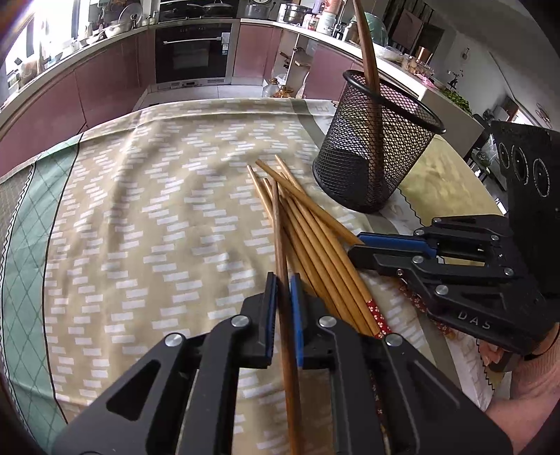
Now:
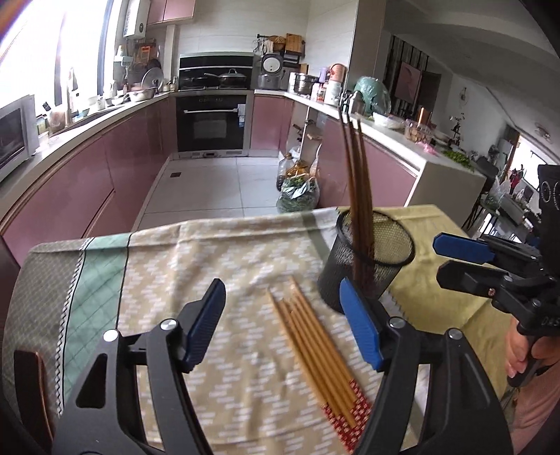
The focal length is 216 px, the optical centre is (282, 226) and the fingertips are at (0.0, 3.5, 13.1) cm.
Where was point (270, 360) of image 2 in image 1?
[247, 266]
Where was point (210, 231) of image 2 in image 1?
[176, 112]
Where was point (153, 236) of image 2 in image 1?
[109, 126]
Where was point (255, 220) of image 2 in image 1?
[234, 100]
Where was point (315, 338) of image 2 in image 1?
[314, 231]
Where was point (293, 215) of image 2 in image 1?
[280, 100]
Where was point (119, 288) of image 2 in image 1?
[61, 190]
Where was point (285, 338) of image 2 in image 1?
[269, 232]
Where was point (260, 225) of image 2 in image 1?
[240, 105]
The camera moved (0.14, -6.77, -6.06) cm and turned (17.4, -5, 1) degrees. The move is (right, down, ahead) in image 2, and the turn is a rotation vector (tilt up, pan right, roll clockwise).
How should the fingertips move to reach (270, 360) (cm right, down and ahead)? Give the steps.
Match in image 1: (247, 266)
Lens distortion: too large to triangulate
Depth by eye ≈ 17.9 cm
Right of the camera ≈ -1.1 cm
Down from the camera ≈ 13.0 cm
Offset = (right, down, depth) − fingertips = (-1.1, 13.0, 17.9) − (0.0, 3.5, 13.1) = (-1.1, 9.5, 4.8) cm
Between the fingers? no
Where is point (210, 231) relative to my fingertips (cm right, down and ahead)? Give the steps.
Match in image 1: (176, 112)
Lens distortion: too large to triangulate
Depth by eye ≈ 29.6 cm
Right of the camera ≈ -10.3 cm
Down from the camera ≈ 0.8 cm
Offset = (right, down, depth) − fingertips = (-10.3, 0.8, 29.6) − (0.0, 3.5, 13.1) = (-10.3, -2.7, 16.5) cm
Between the fingers? no
